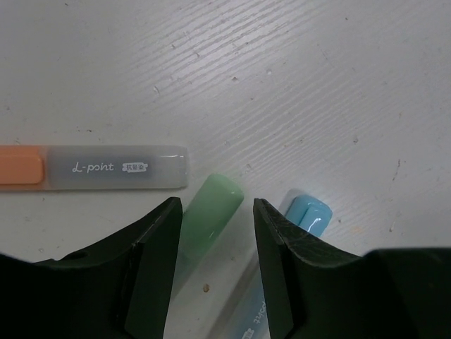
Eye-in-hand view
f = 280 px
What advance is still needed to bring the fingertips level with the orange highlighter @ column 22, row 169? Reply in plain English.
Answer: 0.7 centimeters more.
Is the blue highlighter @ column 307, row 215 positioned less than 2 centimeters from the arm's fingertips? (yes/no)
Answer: no
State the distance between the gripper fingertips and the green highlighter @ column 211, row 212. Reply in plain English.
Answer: It measures 0.6 centimeters.
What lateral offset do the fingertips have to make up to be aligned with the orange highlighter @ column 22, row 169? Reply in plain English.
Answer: Probably 9.7 centimeters to the left.
